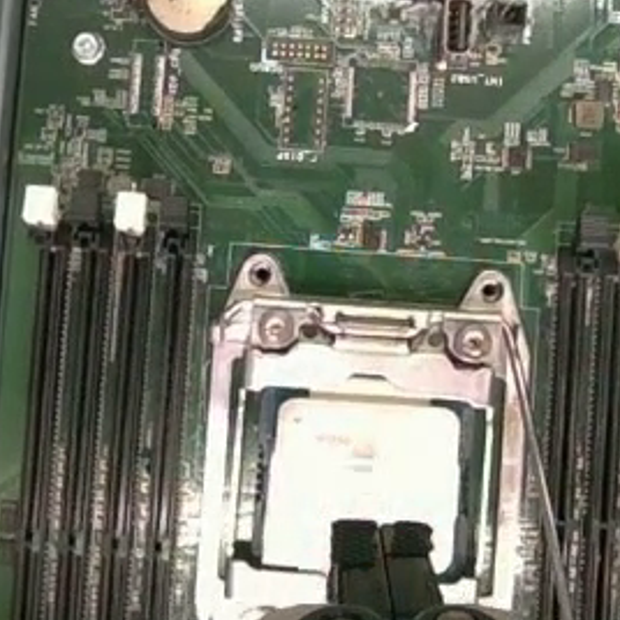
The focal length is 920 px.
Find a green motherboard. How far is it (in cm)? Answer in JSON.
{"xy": [406, 105], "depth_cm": 22.5}
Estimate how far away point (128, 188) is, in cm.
22.2
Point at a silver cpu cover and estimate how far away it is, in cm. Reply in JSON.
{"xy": [352, 410], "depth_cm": 21.2}
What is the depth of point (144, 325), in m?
0.218
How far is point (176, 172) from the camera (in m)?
0.223
